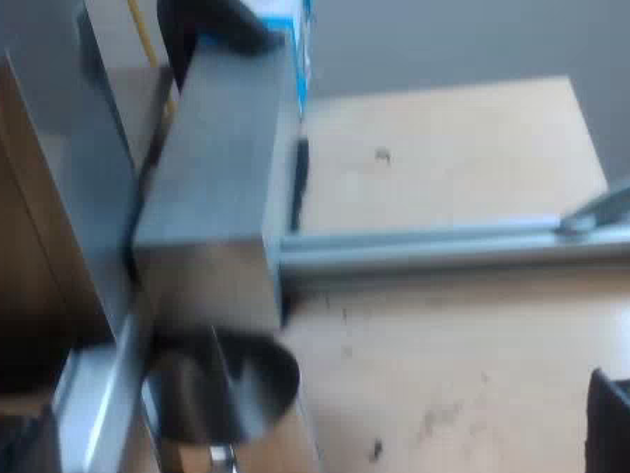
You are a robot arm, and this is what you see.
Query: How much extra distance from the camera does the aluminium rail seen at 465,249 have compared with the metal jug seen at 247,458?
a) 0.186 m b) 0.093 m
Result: a
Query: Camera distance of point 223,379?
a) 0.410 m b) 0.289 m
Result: a
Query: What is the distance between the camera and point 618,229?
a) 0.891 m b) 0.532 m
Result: b
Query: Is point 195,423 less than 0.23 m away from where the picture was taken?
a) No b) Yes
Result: a
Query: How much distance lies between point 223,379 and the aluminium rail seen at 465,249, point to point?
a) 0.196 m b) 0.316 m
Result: a
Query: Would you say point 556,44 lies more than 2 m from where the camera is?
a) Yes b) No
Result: b
